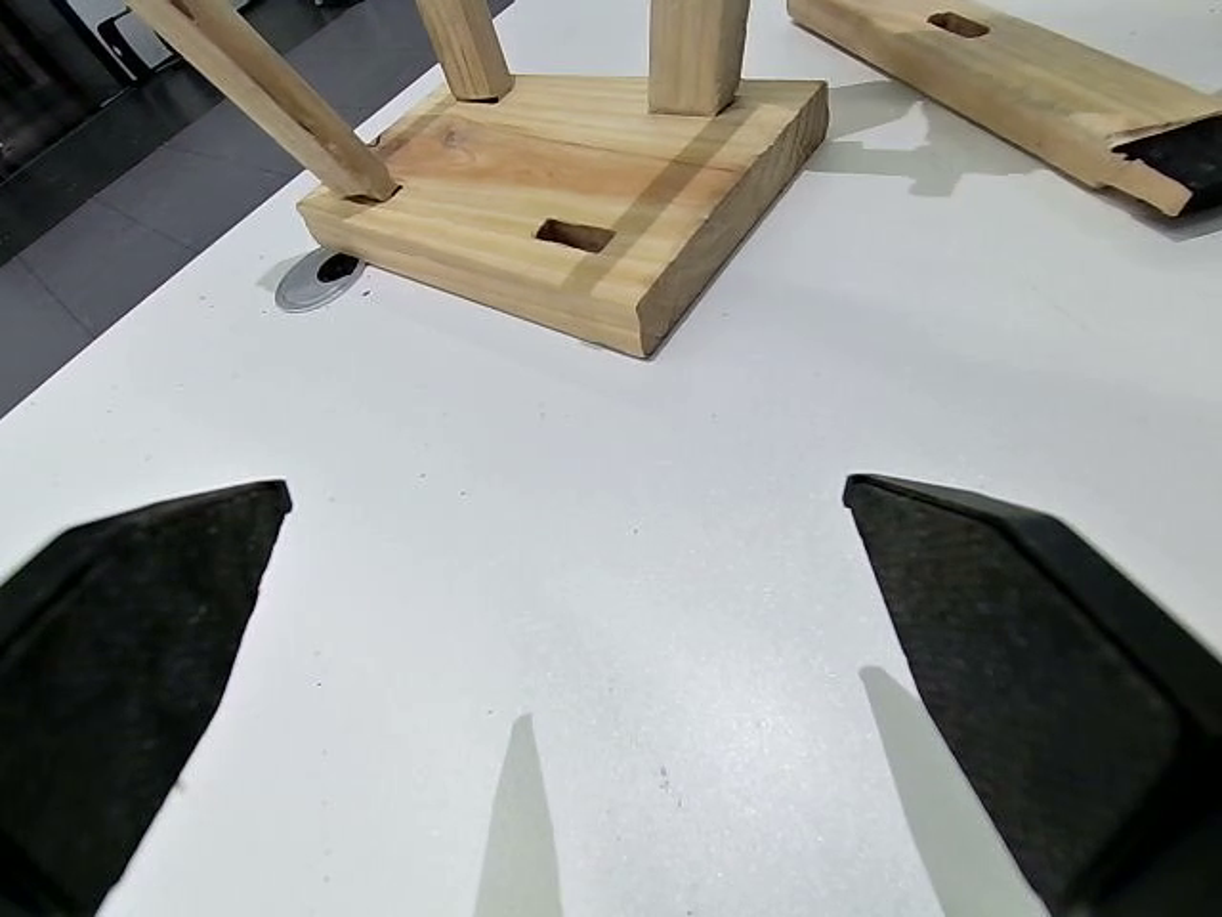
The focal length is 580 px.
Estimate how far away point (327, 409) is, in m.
0.267
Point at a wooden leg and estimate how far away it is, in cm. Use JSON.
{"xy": [205, 29], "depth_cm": 22.6}
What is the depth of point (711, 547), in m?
0.171
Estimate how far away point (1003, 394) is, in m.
0.171
